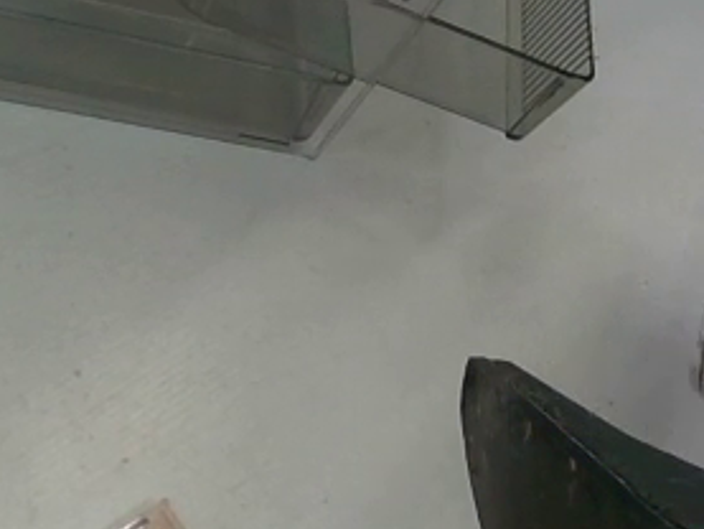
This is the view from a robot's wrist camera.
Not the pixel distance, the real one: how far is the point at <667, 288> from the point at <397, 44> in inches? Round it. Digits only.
8
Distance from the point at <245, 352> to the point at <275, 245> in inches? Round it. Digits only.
2
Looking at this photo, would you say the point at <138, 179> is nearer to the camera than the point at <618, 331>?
yes
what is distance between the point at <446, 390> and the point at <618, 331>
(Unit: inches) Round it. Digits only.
4
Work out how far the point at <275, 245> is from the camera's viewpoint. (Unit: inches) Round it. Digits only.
17
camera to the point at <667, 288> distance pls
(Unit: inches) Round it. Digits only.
21
